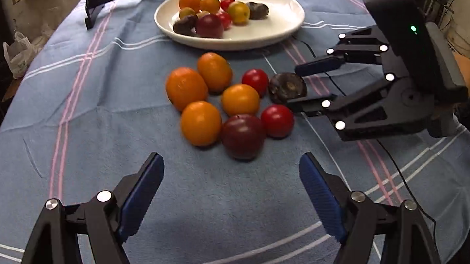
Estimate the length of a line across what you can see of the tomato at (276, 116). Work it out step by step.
True size ≈ 3.1 cm
Edges: (272, 105), (285, 136)
Size in the image = sqrt((285 - 272)^2 + (136 - 105)^2) = 34 px
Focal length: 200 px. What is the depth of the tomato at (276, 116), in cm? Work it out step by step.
Distance = focal length * true size / size in the image = 200 * 3.1 / 34 = 18.2 cm
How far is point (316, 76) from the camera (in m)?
0.249
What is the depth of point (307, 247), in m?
0.119
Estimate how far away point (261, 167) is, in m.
0.168
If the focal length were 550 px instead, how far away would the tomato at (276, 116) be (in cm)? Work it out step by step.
Distance = focal length * true size / size in the image = 550 * 3.1 / 34 = 50.1 cm
